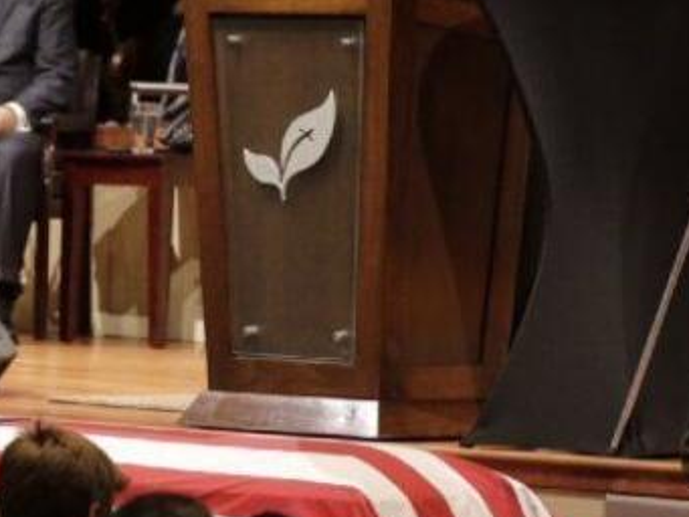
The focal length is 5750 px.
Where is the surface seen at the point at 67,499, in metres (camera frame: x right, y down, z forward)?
(-0.36, 0.31, 7.43)

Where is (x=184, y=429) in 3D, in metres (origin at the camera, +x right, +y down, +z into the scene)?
(-0.28, 0.30, 9.96)

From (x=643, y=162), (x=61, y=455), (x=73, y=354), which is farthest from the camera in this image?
(x=73, y=354)

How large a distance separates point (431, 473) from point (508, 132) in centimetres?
133

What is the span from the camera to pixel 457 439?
33.1ft

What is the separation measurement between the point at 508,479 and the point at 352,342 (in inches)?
23.3

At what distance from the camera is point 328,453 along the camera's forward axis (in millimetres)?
9379

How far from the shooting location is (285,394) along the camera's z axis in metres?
10.0

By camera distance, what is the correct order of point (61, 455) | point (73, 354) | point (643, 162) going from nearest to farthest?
point (61, 455), point (643, 162), point (73, 354)

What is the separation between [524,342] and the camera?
9906 mm

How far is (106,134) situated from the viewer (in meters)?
16.7

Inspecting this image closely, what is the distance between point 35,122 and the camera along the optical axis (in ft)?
51.6

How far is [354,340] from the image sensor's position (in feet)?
32.5

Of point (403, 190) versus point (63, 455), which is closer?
point (63, 455)

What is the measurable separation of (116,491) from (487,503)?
1523 millimetres

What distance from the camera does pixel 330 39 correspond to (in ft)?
32.1

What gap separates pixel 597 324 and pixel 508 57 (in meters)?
0.49

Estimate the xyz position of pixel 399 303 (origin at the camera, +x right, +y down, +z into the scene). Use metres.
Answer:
(0.09, 0.08, 9.91)

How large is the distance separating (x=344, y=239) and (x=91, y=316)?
6.68m

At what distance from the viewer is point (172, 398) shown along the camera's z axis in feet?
38.7

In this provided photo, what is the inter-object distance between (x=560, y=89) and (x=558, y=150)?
13 centimetres

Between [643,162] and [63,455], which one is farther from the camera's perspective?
[643,162]

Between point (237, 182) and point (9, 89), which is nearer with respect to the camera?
point (237, 182)
